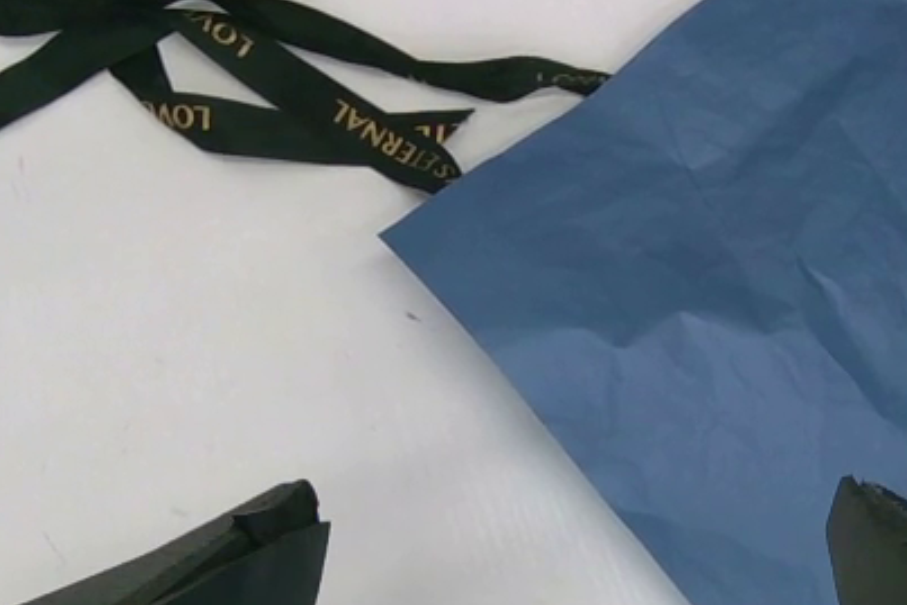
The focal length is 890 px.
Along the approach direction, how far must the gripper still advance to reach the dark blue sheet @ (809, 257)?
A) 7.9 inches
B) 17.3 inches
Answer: A
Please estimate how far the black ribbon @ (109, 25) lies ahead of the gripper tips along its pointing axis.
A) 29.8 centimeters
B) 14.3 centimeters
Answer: A
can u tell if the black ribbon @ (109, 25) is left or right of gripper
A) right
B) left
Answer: B
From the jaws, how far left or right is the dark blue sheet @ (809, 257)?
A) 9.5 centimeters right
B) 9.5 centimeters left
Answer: A
